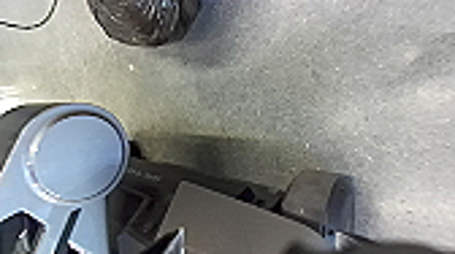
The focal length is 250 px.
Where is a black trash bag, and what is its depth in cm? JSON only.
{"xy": [142, 22], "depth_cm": 40.4}
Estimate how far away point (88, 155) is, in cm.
28.1
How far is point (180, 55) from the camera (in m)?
0.528
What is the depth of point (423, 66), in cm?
28.8
